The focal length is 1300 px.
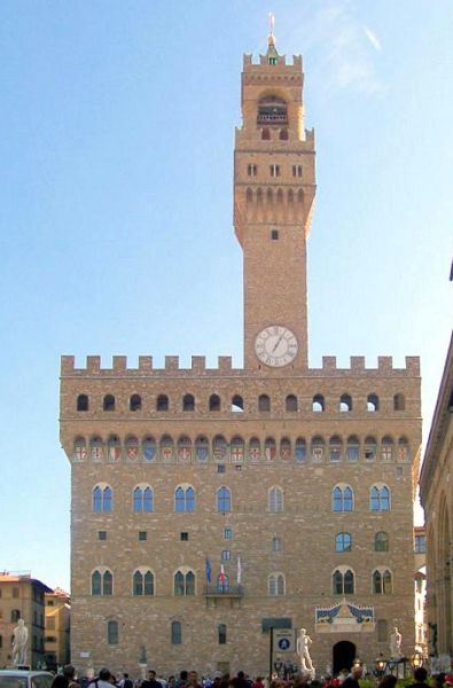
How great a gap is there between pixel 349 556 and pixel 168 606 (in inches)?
328

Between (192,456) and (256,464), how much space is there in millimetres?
2934

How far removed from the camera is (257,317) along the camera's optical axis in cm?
6122

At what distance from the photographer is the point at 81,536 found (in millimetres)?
57469

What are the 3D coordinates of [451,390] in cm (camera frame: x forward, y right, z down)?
(3400, 590, 122)

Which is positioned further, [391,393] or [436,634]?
[391,393]

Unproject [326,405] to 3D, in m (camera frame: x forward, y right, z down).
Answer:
(59.06, 4.55, 2.80)

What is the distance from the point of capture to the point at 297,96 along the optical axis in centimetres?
6531

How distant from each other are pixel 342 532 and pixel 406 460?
14.5 feet

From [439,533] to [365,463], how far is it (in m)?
10.3

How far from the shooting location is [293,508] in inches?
2290

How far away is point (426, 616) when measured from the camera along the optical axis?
2665 inches

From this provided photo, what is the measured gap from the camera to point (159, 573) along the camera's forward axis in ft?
188

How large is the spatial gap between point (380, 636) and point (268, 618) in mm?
4947

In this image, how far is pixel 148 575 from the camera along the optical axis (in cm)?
5731

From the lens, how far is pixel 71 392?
59.0 m

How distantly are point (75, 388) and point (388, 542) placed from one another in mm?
15773

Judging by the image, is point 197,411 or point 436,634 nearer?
point 436,634

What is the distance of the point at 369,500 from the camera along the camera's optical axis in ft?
191

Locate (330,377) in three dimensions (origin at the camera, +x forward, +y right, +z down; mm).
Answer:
(59406, 4786, 1552)
